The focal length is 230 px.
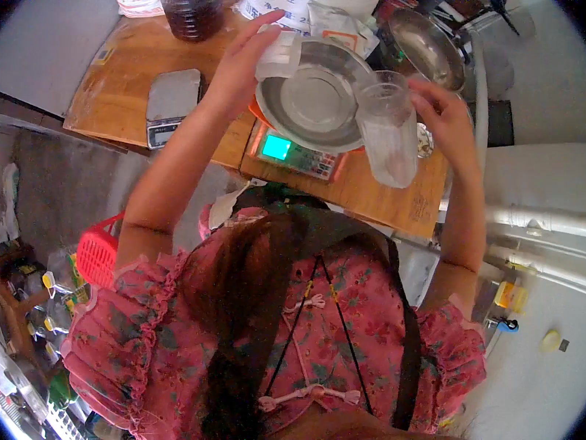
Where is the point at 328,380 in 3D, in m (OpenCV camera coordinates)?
(0.030, 0.130, 0.150)

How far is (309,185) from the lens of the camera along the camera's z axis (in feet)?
1.983

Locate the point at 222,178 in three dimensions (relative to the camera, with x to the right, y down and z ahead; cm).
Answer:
(-42.7, -25.4, 131.4)

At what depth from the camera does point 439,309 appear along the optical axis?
20.5 cm

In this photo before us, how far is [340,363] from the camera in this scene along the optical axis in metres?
0.164

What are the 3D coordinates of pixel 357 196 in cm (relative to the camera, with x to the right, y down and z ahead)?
(18.8, -7.0, 64.8)

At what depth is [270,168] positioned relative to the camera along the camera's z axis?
578mm

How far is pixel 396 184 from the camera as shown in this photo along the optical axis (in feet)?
1.246

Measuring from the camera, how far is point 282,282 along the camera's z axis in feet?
0.663

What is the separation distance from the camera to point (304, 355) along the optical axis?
16.5 cm

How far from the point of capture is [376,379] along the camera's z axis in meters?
0.152

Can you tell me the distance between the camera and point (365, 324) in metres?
0.206
